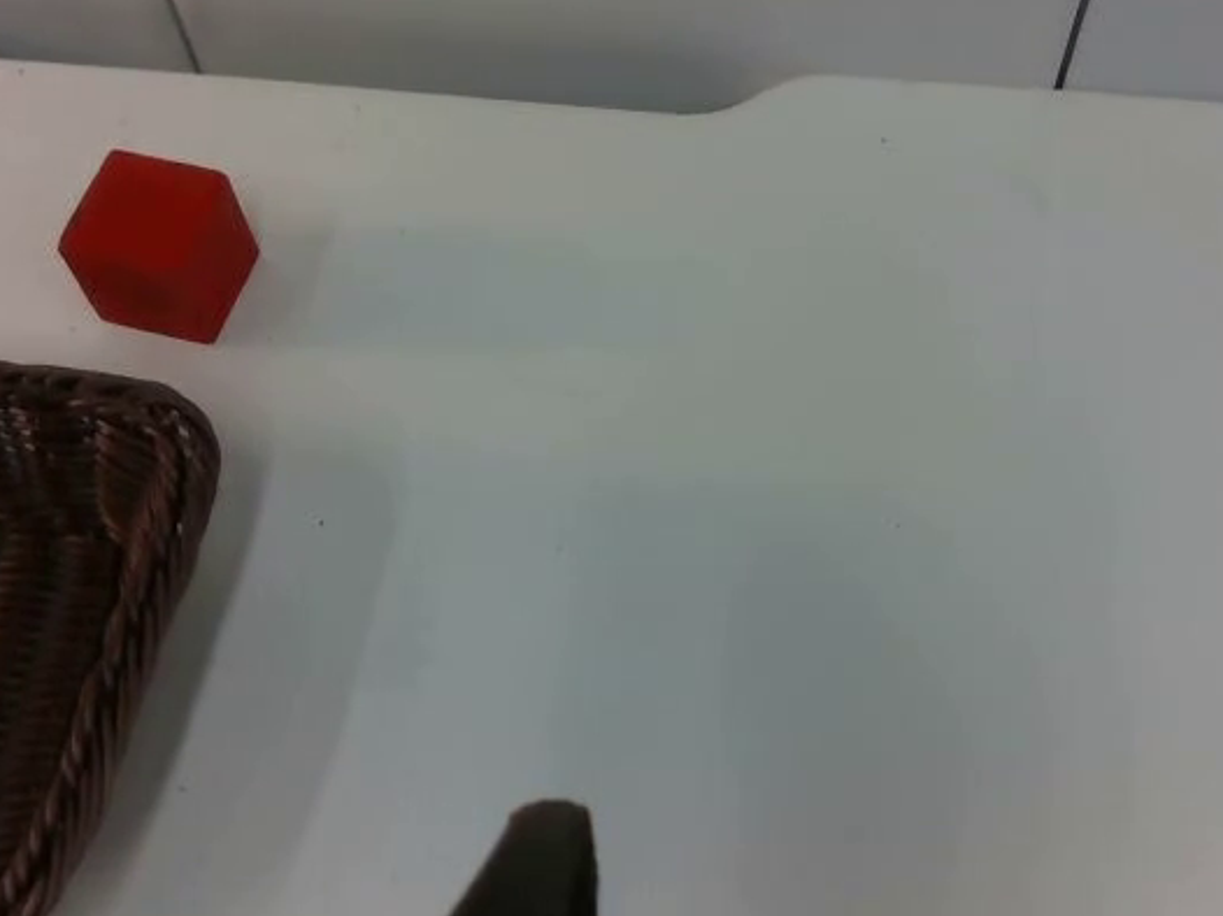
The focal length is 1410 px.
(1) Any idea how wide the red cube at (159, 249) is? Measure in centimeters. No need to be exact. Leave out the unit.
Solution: 7
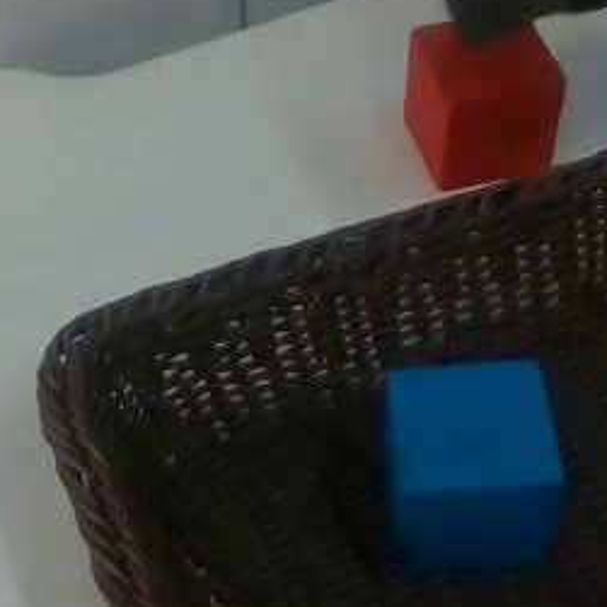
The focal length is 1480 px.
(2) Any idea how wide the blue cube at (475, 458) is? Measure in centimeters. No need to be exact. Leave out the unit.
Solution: 5
